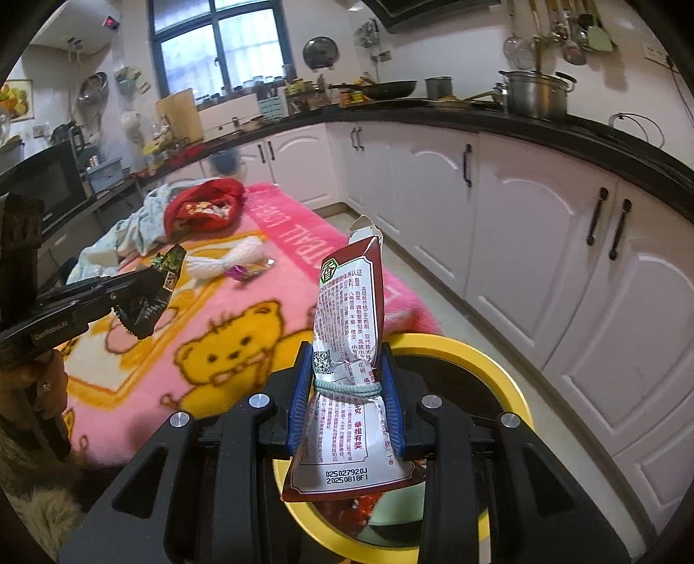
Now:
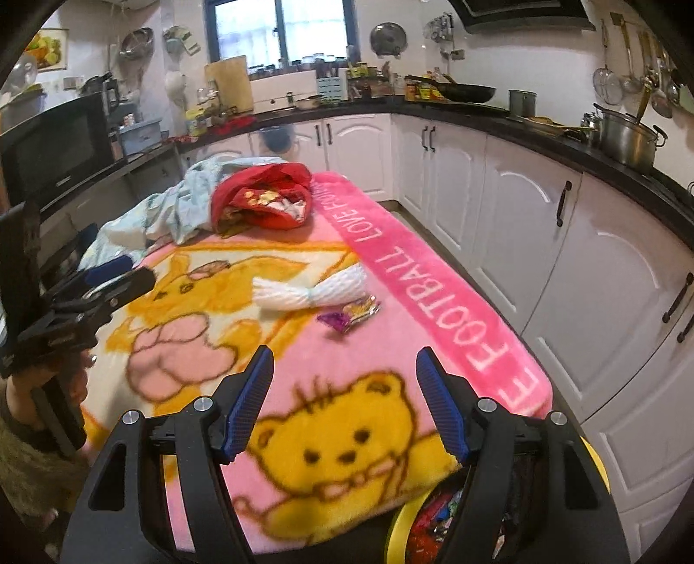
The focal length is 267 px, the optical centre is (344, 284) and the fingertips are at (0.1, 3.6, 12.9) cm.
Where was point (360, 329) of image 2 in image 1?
[258, 279]
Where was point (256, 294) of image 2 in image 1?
[188, 267]
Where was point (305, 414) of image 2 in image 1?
[213, 334]
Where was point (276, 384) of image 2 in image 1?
[198, 321]
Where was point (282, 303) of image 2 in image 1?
[205, 270]
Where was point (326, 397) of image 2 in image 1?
[227, 322]
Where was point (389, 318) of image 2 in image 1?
[279, 269]
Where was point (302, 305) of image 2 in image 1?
[219, 270]
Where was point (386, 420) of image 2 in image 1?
[263, 329]
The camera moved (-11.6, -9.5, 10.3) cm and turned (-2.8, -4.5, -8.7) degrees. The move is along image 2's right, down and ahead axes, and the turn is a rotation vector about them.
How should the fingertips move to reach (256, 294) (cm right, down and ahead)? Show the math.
Match in image 1: (188, 267)
Lens distortion: too large to triangulate
Depth ~ 29.9 cm
Right of the camera ~ -10.3 cm
Down from the camera ~ 1.1 cm
From the fingertips = (right, down, depth) - fingertips = (-10.3, 1.1, 29.9) - (0.1, 3.6, 12.9) = (-10.4, -2.5, 17.0) cm
Between the fingers? no
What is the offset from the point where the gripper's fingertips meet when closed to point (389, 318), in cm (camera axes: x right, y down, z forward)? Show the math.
Match in image 1: (279, 269)
Lens distortion: small
Corrected for the turn = (279, 269) rotated by (2.8, 4.5, 8.7) degrees = (304, 248)
Disparity in x = 304 - 389 = -85 px
Pixels from centre = 304 - 344 = -40 px
Depth = (focal length * move right - pixels from centre * move ahead) / disparity = (267 * (-11.6) - (-40) * 10.3) / (-85) = (-3097.2 - (-412)) / (-85) = -2685.2 / (-85) = 31.6 cm
Right of the camera = (x - centre x) * depth / focal length = (389 - 344) * 31.6 / 267 = 5.3 cm
Down from the camera = (y - centre y) * depth / focal length = (318 - 284) * 31.6 / 267 = 4.0 cm
From the fingertips = (right, down, depth) - fingertips = (5.3, 4.0, 31.6) - (0.1, 3.6, 12.9) = (5.2, 0.4, 18.7) cm
Between the fingers? no
